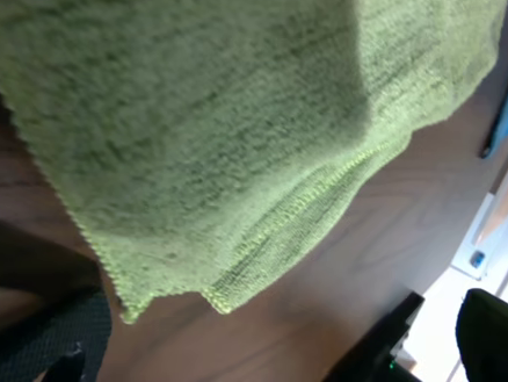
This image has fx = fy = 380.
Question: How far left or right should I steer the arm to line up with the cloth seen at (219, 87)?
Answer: left by 0.011 m

